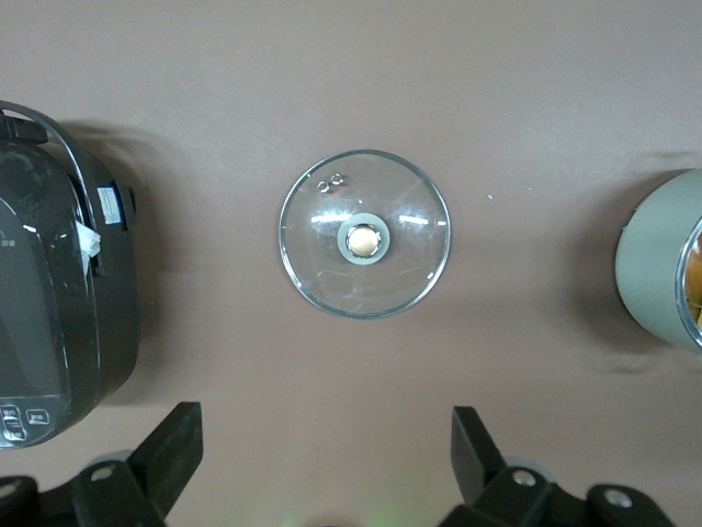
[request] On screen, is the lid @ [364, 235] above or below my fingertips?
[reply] Above.
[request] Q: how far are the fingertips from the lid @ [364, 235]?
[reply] 40.1 centimeters.
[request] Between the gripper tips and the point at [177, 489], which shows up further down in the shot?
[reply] The point at [177, 489].
